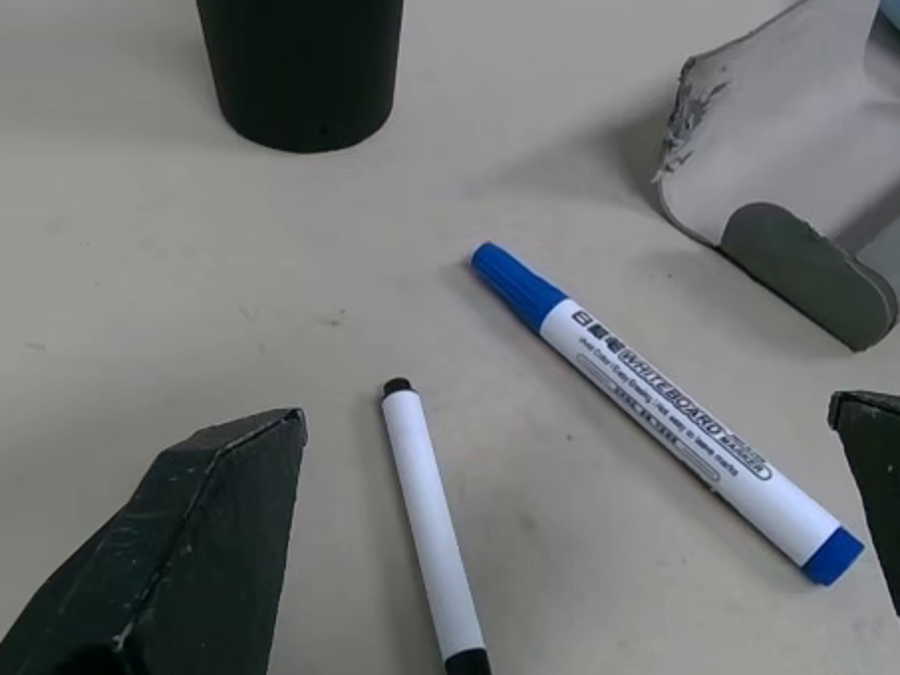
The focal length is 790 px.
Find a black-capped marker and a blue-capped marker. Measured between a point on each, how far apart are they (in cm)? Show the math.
Black-capped marker: at (434, 539), depth: about 14.8 cm
Blue-capped marker: at (660, 415), depth: about 17.3 cm
Gap across the image: about 5.2 cm
Depth gap = 17.3 - 14.8 = 2.5 cm
Straight-line distance = sqrt(gap across the image^2 + depth gap^2) = sqrt(5.2^2 + 2.5^2) = 5.8 cm
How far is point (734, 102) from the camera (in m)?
0.229
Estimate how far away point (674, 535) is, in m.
0.164
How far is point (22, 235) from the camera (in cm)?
19.0
